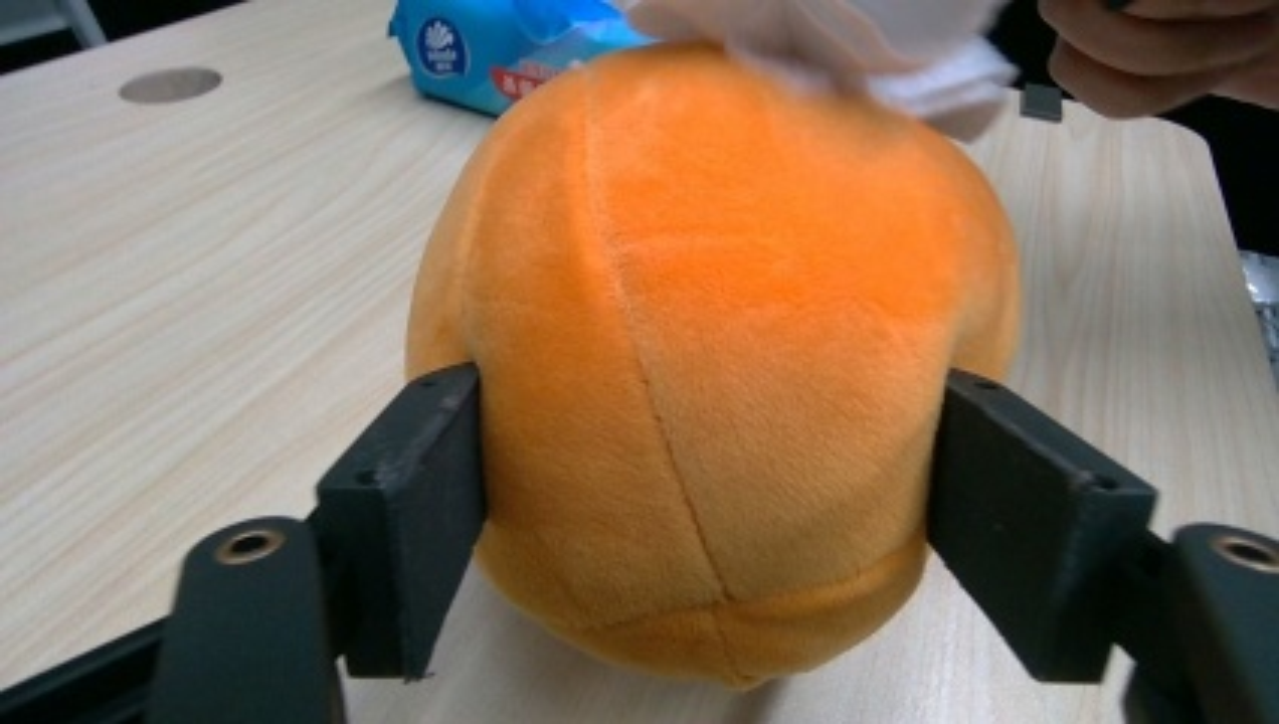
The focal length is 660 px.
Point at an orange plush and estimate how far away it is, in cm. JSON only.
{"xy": [716, 279], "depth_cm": 7.8}
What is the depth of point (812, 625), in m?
0.082
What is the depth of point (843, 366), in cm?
7.8
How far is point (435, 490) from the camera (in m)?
0.073
